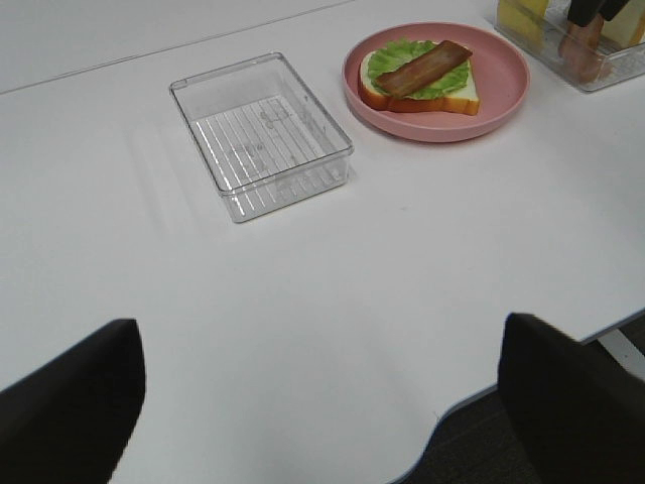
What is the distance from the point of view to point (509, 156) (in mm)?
516

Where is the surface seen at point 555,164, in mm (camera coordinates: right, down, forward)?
(237, -56, 506)

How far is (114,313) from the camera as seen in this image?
0.415 meters

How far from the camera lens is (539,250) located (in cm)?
43.8

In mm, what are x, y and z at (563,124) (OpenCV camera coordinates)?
(265, -104, 546)

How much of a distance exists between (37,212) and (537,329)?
50.4 cm

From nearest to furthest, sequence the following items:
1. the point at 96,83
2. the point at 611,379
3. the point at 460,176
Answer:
1. the point at 611,379
2. the point at 460,176
3. the point at 96,83

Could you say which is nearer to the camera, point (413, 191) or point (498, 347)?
point (498, 347)

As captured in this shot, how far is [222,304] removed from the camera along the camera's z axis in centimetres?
41.5

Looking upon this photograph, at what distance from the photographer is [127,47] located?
0.687m

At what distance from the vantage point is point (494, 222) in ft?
1.510

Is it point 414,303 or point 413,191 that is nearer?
point 414,303

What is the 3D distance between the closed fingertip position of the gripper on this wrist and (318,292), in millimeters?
300

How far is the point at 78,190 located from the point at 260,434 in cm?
31.8

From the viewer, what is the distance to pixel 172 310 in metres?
0.414

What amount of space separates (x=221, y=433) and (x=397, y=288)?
0.576 ft

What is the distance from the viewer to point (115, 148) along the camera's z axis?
21.66 inches

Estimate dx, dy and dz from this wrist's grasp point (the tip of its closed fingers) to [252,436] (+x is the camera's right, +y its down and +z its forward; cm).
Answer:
(-4.7, 11.7, 22.5)

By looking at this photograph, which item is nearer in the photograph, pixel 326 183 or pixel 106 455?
pixel 106 455

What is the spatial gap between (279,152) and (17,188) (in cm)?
27.1

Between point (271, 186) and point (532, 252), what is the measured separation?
23.9 cm

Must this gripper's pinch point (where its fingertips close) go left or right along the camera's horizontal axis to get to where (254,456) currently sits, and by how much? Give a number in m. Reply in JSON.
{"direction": "left", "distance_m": 0.045}

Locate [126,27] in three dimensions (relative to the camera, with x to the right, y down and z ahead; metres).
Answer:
(-0.280, -0.277, 0.724)

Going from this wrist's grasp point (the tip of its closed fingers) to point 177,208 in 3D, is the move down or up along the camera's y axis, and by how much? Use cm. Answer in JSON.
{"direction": "up", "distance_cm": 4.3}

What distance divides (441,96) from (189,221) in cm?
29.9

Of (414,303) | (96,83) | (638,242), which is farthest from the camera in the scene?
(96,83)

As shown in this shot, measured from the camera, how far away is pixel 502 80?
0.585 meters
